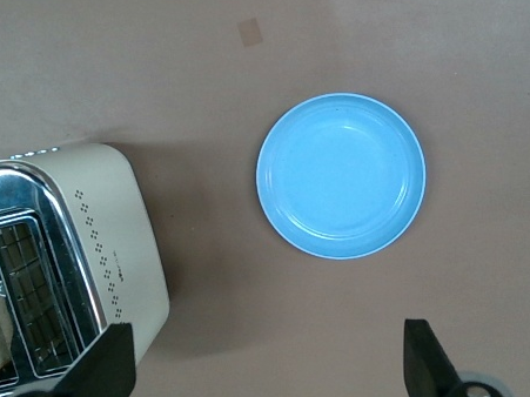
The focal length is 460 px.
<question>Going 49 cm along the direction the fingers point: short of the blue plate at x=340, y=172 still? Answer yes or no.</question>
<answer>No</answer>
<question>What move in the plane at right angles to the fingers makes the tool tip face the blue plate head-on in centimetres? Roughly is fine.</question>
<answer>Right: 6 cm, then up: 1 cm</answer>
<question>Sideways, where's the toaster compared to the fingertips in centimetres? Roughly is fine.</question>
<answer>Left: 20 cm</answer>
